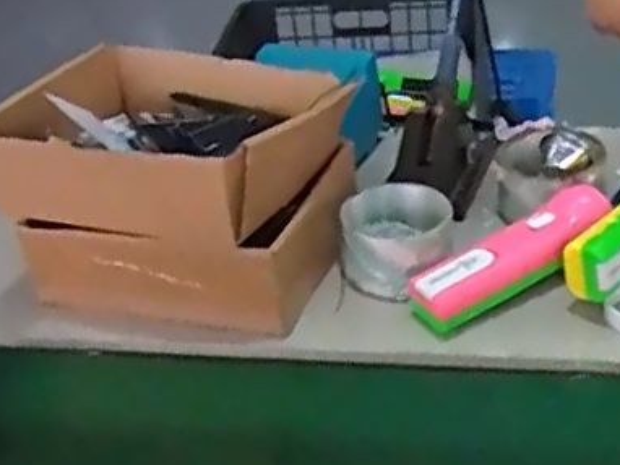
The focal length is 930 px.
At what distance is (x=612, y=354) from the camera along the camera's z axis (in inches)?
24.50

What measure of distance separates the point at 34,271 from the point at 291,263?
7.89 inches

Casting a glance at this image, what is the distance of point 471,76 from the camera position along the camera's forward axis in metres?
1.47

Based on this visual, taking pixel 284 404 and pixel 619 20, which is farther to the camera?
pixel 619 20

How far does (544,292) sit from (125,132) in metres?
0.34

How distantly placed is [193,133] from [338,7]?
3.137 feet

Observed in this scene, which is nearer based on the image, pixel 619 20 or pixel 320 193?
pixel 320 193

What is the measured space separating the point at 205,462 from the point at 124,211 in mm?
195

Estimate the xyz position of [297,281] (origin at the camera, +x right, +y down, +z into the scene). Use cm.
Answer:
(-0.9, 3.5, 67.5)

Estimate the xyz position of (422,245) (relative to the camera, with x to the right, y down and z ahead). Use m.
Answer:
(0.080, 0.009, 0.659)

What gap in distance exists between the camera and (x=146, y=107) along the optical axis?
81.1 centimetres

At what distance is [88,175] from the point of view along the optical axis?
629 mm

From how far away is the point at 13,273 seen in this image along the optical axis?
72.5 centimetres

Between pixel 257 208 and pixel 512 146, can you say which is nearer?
pixel 257 208

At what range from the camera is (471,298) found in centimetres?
63.4

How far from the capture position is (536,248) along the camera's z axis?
65.3 centimetres

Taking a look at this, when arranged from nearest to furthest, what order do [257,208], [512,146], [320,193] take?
1. [257,208]
2. [320,193]
3. [512,146]

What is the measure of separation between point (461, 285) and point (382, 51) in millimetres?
1016

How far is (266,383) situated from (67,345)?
5.79 inches

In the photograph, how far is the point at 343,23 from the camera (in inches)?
62.27

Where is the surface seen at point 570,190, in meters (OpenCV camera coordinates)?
(0.194, -0.031, 0.688)

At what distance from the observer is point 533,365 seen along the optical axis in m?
0.62

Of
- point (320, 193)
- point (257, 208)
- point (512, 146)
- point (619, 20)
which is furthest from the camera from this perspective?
point (619, 20)
